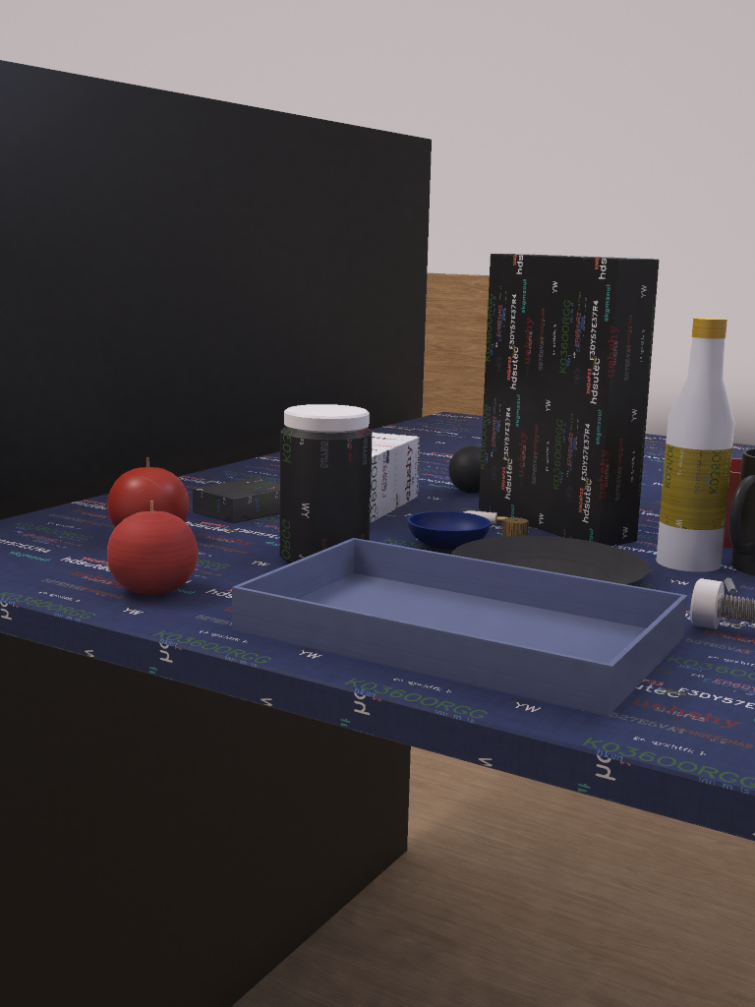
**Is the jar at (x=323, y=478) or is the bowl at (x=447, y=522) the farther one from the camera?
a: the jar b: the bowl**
b

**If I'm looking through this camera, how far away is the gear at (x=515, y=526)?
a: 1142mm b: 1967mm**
a

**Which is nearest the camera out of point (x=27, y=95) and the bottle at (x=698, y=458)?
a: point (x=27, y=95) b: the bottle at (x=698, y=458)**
b

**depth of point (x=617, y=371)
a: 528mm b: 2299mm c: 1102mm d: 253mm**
c

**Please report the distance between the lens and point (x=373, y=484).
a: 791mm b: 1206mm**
b

